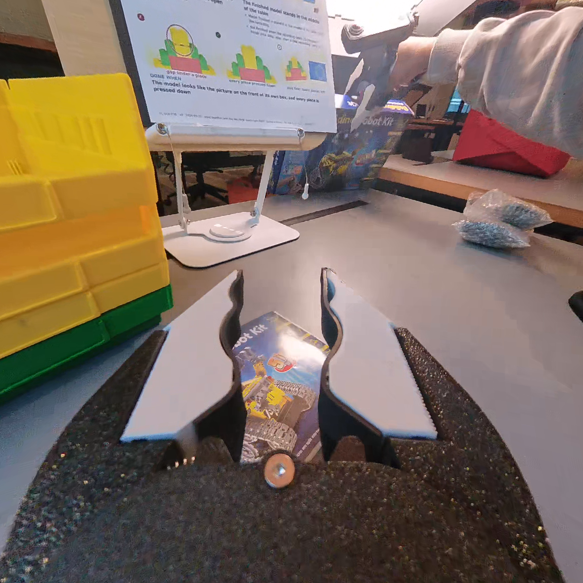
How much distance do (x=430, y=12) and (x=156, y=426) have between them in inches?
33.44

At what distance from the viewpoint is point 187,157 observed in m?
1.887

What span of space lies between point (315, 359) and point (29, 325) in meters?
0.218

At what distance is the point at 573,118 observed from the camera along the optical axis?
14.55 inches

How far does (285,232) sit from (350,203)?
11.56 inches

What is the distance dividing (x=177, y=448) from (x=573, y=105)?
569 mm

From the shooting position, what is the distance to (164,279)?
242 millimetres

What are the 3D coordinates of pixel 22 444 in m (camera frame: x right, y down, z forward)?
(-0.182, 0.104, 0.173)

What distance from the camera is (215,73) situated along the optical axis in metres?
0.343

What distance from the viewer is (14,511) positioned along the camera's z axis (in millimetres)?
144

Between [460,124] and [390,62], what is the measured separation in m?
4.481

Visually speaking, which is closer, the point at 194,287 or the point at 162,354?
the point at 162,354

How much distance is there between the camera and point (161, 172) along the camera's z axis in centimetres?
298.0

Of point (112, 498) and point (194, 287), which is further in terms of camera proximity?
point (194, 287)

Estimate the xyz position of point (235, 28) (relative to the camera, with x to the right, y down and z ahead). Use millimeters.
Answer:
(-72, -332, 351)

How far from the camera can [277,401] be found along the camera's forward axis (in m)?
0.214

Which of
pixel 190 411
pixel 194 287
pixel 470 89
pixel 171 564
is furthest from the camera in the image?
pixel 470 89

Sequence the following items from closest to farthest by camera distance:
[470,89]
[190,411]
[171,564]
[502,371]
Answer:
1. [171,564]
2. [190,411]
3. [502,371]
4. [470,89]

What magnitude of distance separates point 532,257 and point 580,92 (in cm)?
25.1

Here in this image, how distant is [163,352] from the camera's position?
83 millimetres

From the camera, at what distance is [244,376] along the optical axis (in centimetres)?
23.3

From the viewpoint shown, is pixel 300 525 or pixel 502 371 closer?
pixel 300 525

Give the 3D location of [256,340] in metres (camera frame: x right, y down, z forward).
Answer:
(-0.037, 0.051, 0.272)
